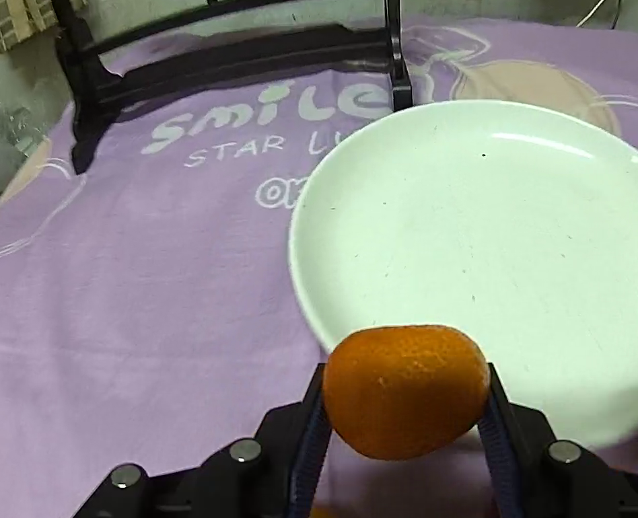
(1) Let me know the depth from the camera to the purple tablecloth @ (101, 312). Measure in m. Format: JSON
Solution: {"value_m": 0.249}
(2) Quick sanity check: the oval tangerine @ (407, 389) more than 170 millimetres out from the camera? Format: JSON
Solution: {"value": false}
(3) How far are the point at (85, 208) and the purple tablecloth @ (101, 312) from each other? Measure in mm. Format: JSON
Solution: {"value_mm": 126}
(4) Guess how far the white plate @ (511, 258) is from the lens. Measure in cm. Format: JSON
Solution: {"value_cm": 21.9}
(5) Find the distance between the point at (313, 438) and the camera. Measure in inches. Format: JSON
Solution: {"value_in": 3.5}
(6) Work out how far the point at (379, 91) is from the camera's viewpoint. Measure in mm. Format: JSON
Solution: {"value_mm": 359}
